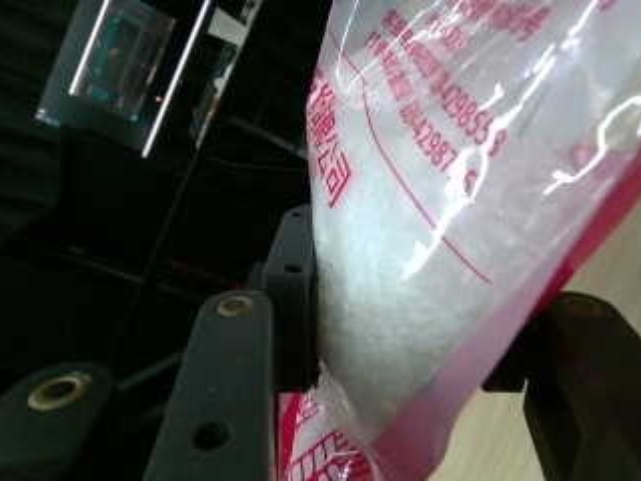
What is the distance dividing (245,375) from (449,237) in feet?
0.114

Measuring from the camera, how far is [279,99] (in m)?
1.664

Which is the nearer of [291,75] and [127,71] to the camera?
[291,75]

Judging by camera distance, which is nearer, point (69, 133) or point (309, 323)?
point (309, 323)

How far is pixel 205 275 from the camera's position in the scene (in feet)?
5.870

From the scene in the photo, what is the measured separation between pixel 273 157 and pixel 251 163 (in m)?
0.087

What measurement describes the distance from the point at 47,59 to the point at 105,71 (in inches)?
40.36

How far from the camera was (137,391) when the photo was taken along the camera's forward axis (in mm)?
67

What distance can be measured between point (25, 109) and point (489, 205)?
10.750 feet

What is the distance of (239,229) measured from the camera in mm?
1756

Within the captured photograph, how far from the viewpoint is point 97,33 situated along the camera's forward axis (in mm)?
1917

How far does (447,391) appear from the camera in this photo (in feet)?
0.216

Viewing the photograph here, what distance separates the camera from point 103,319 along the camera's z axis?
1.787 metres

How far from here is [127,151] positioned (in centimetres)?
187.3

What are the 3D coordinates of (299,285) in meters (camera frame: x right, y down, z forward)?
(-0.004, 0.008, 0.080)

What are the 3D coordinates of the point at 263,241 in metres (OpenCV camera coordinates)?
(-0.228, 0.004, 1.803)

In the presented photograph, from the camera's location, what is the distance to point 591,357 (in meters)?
0.059

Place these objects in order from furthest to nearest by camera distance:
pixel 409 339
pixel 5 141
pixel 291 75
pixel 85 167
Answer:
pixel 5 141 > pixel 85 167 > pixel 291 75 > pixel 409 339

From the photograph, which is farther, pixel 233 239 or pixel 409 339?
pixel 233 239

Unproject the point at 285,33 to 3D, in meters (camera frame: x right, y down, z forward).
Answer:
(-0.130, -0.788, 1.662)

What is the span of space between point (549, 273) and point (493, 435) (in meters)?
0.172

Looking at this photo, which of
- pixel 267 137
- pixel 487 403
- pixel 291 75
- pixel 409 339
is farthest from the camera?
pixel 291 75
